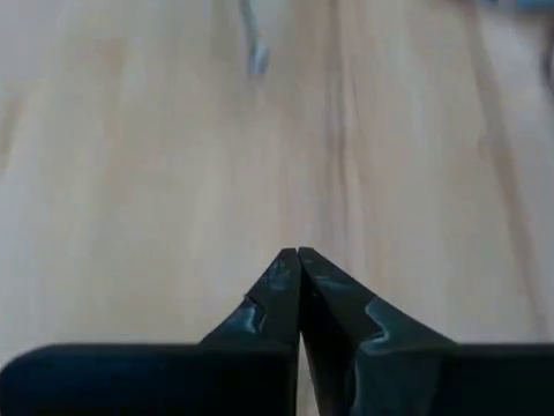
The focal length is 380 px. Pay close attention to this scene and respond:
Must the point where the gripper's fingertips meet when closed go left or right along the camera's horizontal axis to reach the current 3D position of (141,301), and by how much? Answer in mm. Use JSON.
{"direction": "left", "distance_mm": 65}

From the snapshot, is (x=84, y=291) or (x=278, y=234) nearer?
(x=84, y=291)

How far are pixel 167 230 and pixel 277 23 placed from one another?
154 mm

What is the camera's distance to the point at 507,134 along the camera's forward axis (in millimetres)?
255

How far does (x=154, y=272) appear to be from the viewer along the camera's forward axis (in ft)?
0.56

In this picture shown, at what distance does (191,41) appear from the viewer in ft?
0.73

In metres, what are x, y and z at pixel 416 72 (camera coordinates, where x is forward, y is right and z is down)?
(0.256, 0.092, -0.090)

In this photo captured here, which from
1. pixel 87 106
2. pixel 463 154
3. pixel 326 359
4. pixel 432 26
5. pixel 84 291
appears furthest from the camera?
pixel 432 26

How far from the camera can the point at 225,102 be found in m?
0.21

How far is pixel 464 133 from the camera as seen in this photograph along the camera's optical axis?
24.6 cm

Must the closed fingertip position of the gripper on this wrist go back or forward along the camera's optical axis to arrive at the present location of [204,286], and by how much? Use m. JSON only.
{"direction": "forward", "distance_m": 0.063}

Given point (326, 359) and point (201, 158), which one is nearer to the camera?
point (326, 359)

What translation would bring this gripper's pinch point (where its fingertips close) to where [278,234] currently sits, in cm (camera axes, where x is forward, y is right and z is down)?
(8.2, -0.4, -0.5)

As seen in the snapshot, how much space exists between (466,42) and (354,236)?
7.22 inches

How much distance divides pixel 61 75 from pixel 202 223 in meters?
0.11

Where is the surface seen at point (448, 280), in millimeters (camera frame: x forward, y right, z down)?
(205, 90, 38)

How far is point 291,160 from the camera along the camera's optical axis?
0.684 ft

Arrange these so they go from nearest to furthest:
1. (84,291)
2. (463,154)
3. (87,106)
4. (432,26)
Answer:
(84,291), (87,106), (463,154), (432,26)

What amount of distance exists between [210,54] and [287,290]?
183mm

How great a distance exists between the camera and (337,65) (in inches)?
9.51

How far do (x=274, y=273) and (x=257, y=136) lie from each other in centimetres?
13.3

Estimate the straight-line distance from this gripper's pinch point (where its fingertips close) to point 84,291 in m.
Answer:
0.10

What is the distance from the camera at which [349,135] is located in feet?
0.73

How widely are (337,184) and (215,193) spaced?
0.07 meters

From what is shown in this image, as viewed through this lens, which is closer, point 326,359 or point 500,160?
point 326,359

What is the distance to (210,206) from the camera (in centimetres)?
18.8

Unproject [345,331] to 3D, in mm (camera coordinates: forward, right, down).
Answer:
(67, 12, 21)
